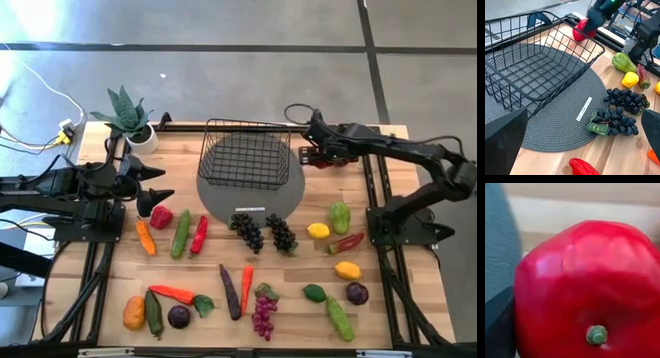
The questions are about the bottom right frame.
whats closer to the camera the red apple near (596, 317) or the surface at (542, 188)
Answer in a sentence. Between the red apple near (596, 317) and the surface at (542, 188), the one that comes first in depth is the red apple near (596, 317).
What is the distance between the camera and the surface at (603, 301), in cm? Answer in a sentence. The distance between the lens and the surface at (603, 301) is 8.0cm.
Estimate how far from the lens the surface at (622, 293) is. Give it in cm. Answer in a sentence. In camera coordinates, the surface at (622, 293) has a depth of 8.0cm.
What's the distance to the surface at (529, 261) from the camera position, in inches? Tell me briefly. The surface at (529, 261) lies at roughly 3.5in from the camera.
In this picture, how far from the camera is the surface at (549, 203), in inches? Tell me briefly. The surface at (549, 203) lies at roughly 8.2in from the camera.
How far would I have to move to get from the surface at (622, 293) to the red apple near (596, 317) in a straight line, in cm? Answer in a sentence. distance from the surface at (622, 293) to the red apple near (596, 317) is roughly 1.1cm
